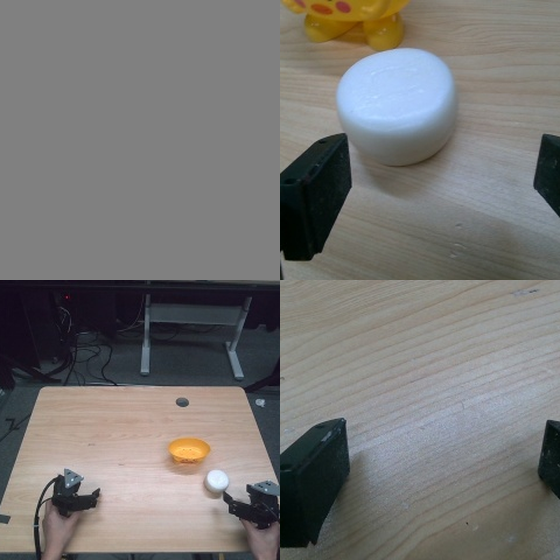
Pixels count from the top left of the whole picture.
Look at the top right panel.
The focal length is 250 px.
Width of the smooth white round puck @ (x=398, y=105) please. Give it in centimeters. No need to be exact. 6 cm
